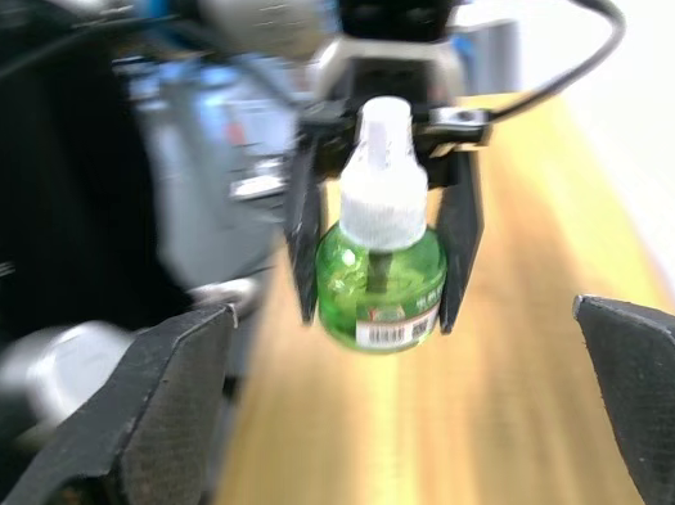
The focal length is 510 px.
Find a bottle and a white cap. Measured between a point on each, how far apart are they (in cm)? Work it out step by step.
Bottle: at (381, 261), depth: about 14.7 cm
White cap: at (383, 181), depth: about 13.4 cm
Difference in the image plane: about 2.1 cm
Depth difference = 14.7 - 13.4 = 1.3 cm
Distance = sqrt(difference in the image plane^2 + depth difference^2) = sqrt(2.1^2 + 1.3^2) = 2.5 cm
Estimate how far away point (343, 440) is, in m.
0.307
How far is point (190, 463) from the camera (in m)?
0.075
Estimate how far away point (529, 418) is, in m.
0.301
